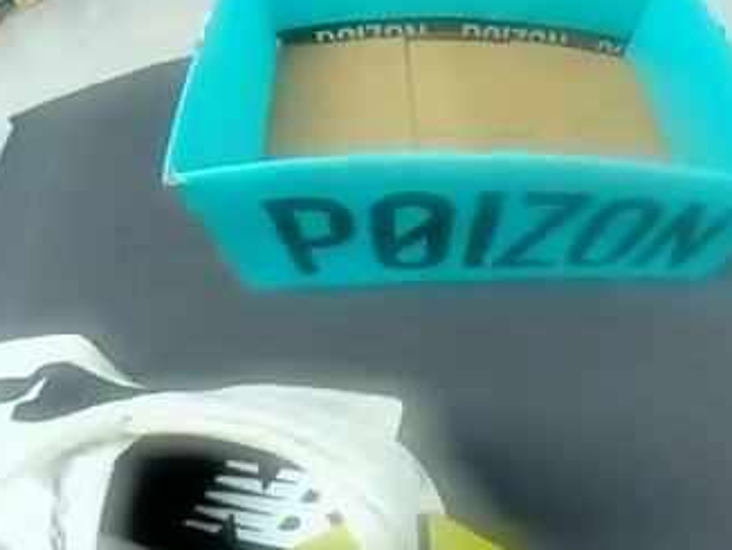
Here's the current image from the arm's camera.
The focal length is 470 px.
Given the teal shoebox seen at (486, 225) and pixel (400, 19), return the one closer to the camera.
The teal shoebox seen at (486, 225).
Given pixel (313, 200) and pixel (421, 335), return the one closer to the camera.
Pixel (313, 200).
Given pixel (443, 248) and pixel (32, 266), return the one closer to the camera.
Pixel (443, 248).
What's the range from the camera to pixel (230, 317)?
About 14.6 in.
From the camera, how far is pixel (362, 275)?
About 14.0 in.
